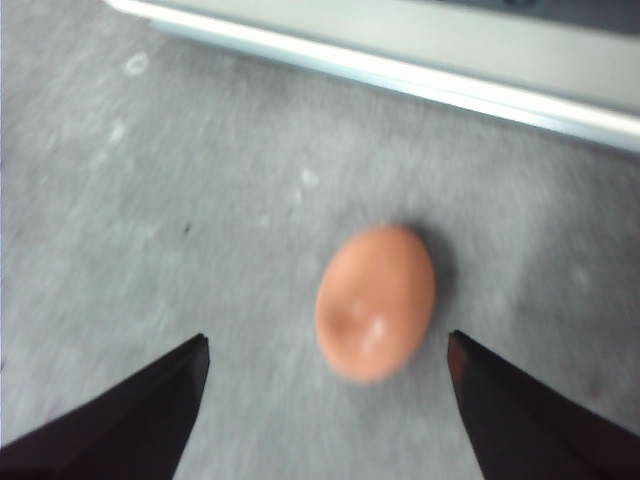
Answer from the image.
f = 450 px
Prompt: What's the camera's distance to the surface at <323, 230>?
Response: The depth is 20.9 centimeters.

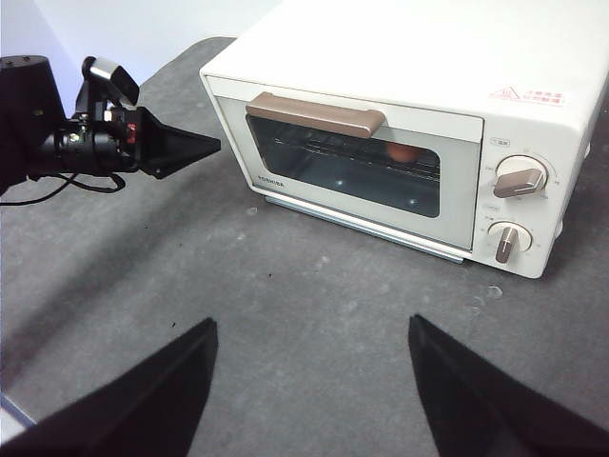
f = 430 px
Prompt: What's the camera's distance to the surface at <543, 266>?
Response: The depth is 38.7 centimeters.

